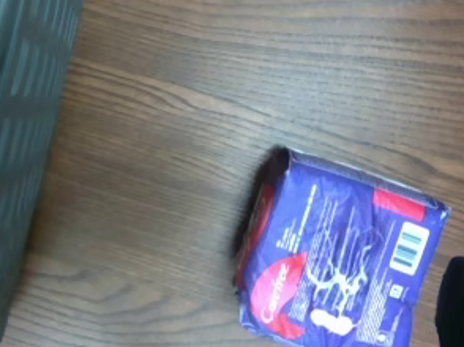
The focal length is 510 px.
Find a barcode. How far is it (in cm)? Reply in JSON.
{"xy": [414, 237], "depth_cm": 34.7}
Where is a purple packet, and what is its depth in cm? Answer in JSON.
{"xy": [343, 231], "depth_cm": 34.7}
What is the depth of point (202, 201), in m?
0.409
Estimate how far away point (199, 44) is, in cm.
41.3
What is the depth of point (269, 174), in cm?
39.3
